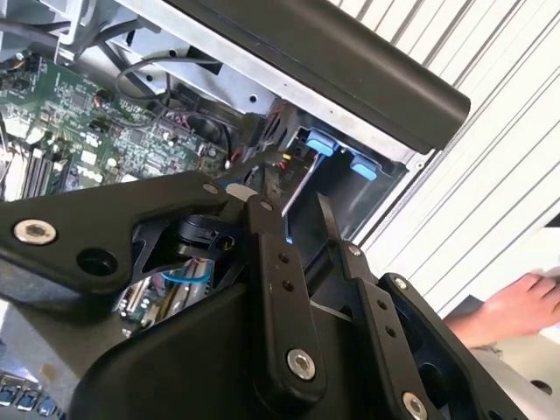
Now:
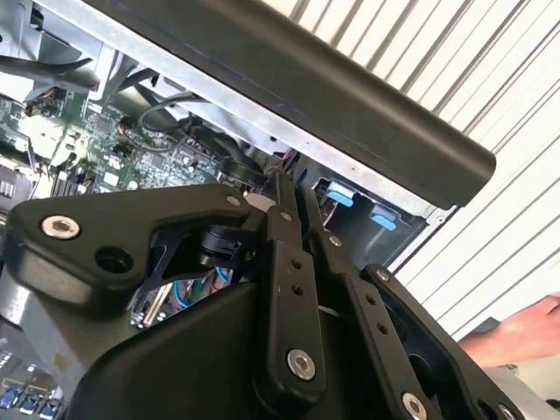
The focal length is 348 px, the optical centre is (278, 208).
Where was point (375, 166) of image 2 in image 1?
[353, 108]
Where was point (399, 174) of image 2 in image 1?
[377, 116]
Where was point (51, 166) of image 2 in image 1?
[24, 144]
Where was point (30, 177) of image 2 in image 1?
[2, 157]
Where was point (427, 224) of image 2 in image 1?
[407, 170]
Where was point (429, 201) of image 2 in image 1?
[407, 145]
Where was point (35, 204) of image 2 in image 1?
on the gripper
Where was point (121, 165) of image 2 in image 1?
[98, 143]
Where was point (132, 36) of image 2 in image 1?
out of view
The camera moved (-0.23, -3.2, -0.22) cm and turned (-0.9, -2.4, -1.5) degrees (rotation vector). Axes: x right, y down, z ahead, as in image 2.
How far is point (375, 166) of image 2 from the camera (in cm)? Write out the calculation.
Same point in image 1: (353, 108)
Lens distortion: small
With the camera's turn undone = (353, 108) rotated by (0.9, 2.4, 1.5) degrees = (372, 103)
Parallax in y = 103 - 166 = -63 px
Pixels from centre = 103 - 208 = -105 px
Depth = (focal length * move down - pixels from centre * move ahead) / parallax = (348 * (-3.2) - (-105) * (-0.22)) / (-63) = (-1113.6 - 23.1) / (-63) = -1136.7 / (-63) = 18.0 cm
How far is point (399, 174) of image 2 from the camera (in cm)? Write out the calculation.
Same point in image 1: (377, 116)
Lens distortion: small
With the camera's turn undone = (377, 116) rotated by (0.9, 2.4, 1.5) degrees = (396, 112)
Parallax in y = 112 - 174 = -62 px
Pixels from centre = 112 - 208 = -96 px
Depth = (focal length * move down - pixels from centre * move ahead) / parallax = (348 * (-3.2) - (-96) * (-0.22)) / (-62) = (-1113.6 - 21.12) / (-62) = -1134.72 / (-62) = 18.3 cm
